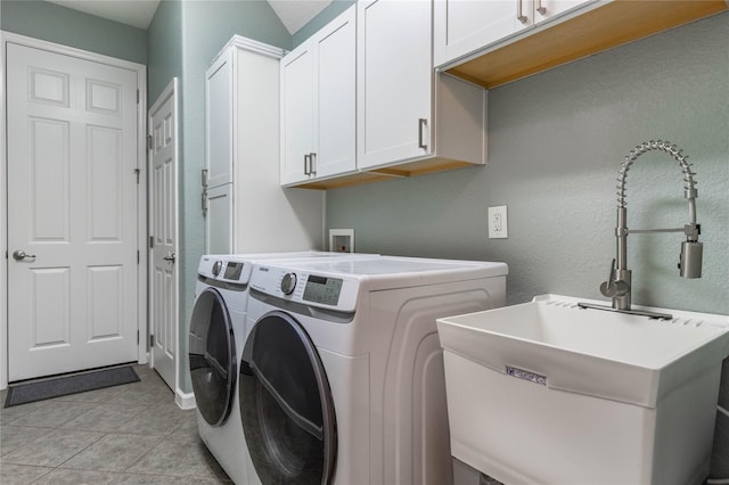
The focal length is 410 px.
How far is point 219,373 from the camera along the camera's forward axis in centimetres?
159

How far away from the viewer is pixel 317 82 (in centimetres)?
200

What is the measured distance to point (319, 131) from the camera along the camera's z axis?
6.55 ft

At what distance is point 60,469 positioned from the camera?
1.80 m

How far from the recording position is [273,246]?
2.33m

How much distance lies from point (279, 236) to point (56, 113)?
2060 mm

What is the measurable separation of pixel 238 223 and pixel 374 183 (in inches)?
30.0

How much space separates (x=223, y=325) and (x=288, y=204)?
0.99 metres

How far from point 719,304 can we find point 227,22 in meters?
2.83

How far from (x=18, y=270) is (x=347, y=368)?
301cm

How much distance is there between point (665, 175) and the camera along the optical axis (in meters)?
1.14

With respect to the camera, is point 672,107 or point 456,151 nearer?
point 672,107

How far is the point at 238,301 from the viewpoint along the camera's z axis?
151cm

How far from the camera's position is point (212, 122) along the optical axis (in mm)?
2436

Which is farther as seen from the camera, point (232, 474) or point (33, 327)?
point (33, 327)

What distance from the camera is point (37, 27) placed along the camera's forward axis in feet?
9.47

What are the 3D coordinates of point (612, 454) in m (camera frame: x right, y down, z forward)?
(0.44, 0.38, 0.73)

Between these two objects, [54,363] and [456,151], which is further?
[54,363]

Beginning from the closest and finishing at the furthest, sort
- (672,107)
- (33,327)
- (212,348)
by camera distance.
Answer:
(672,107), (212,348), (33,327)

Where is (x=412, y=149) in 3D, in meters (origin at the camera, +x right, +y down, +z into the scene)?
(0.18, -0.34, 1.49)

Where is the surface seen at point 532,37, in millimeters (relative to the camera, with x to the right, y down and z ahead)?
(484, -592, 1169)

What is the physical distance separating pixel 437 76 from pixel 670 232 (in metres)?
0.86

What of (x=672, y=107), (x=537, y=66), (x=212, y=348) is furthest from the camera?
(x=212, y=348)
